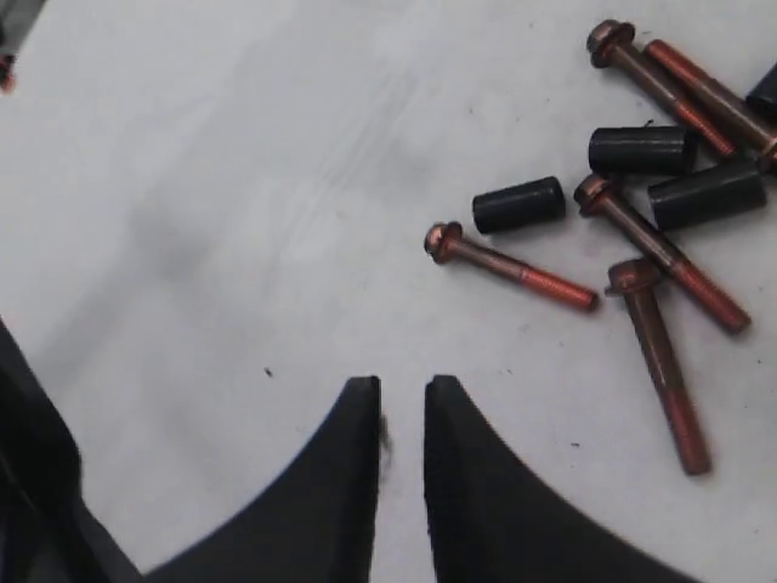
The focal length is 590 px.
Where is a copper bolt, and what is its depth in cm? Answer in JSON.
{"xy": [633, 278], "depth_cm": 22.2}
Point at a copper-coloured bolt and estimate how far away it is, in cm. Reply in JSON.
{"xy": [446, 243], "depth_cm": 27.4}
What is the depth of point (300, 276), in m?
0.32
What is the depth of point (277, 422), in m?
0.30
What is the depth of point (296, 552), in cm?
6.9
